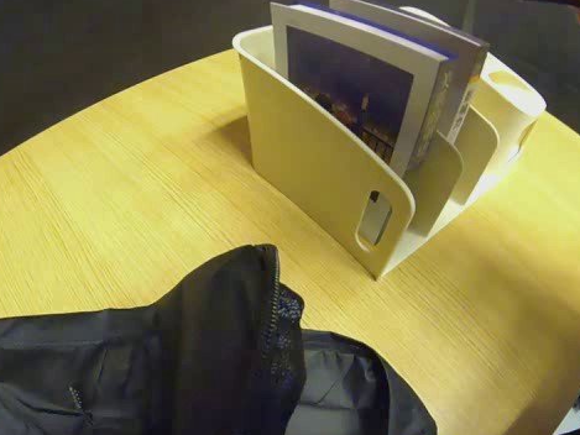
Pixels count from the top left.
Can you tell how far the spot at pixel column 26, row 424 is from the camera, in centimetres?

Seen from the camera, the spot at pixel column 26, row 424 lies at a depth of 22.4 cm.

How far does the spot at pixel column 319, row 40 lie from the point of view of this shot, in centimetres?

The distance from the camera to the spot at pixel column 319, row 40 is 31.5 cm.

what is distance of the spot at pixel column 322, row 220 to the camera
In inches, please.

In this image, the depth of the spot at pixel column 322, row 220 is roughly 17.4 in.

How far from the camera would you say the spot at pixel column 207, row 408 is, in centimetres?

From where the picture was taken, the spot at pixel column 207, row 408 is about 11.3 cm away.

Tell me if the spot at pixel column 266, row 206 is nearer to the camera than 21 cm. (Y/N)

N

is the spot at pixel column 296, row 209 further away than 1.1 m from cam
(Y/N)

N

